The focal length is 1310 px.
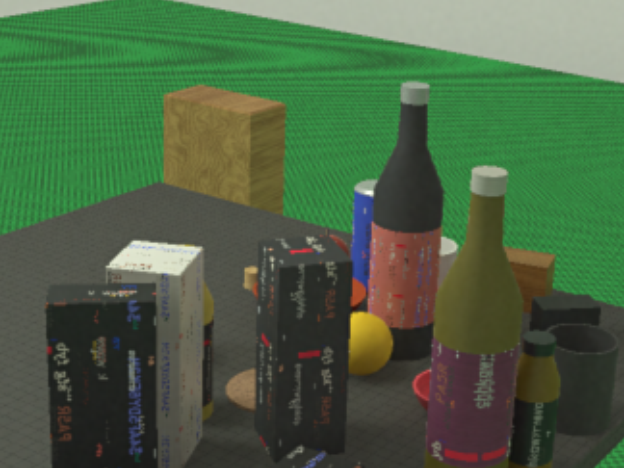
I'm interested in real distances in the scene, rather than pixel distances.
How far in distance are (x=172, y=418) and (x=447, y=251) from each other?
0.49 meters

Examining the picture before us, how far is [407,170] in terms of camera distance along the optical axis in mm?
1372

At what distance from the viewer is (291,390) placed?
3.940 feet

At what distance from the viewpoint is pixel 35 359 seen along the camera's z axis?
141.7cm

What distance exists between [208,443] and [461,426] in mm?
260

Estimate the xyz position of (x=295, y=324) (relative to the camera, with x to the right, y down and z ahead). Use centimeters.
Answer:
(-1.4, 8.1, 117.9)

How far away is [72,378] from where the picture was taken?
112.0 cm

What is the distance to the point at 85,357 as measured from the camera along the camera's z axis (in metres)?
1.11

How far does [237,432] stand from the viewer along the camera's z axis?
1277 millimetres

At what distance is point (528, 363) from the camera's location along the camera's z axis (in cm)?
117.2

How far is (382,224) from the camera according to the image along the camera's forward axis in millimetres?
1393

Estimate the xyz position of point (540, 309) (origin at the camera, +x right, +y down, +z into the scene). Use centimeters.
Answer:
(25.9, 8.6, 147.3)

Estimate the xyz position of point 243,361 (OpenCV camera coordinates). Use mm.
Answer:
(-73, 137, 1425)

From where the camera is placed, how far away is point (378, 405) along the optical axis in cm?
133.6
